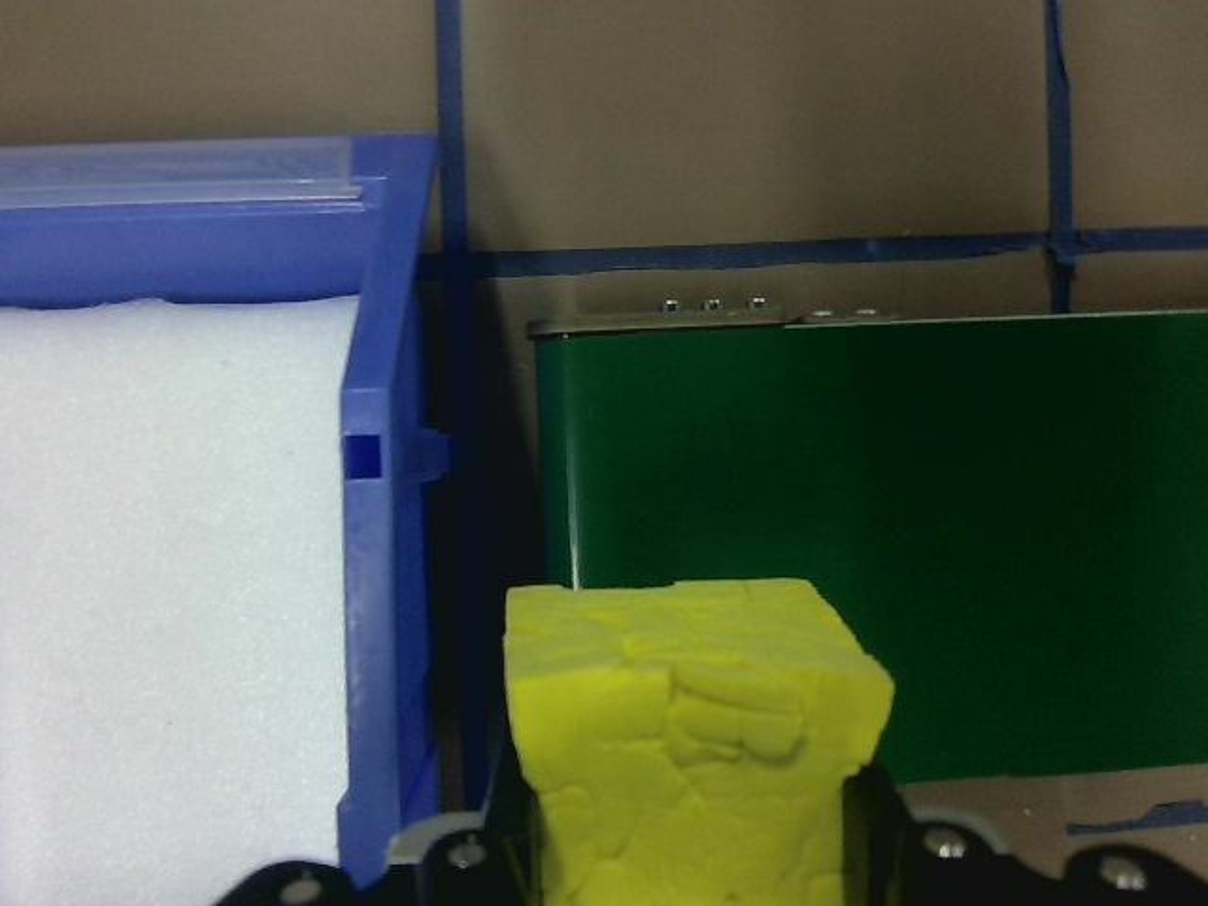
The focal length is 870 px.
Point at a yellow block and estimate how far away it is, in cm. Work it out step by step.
Location: (693, 718)
Endpoints: (516, 742), (876, 742)
Size in the image = 876 − 516 = 360 px
Physical size ≈ 5.6 cm
Distance = focal length × physical size / size in the image = 870 × 5.6 / 360 = 13.5 cm
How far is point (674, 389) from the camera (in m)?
0.267
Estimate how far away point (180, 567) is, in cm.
30.1
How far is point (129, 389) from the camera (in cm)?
30.0
